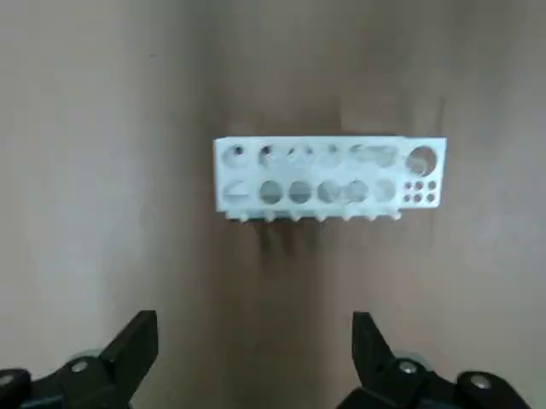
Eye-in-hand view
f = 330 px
> Quick check: width of the rack?
Width-wise, the rack comes in at 7.9 cm.
> How long is the rack, as best you can tell?
The length of the rack is about 22.2 cm.
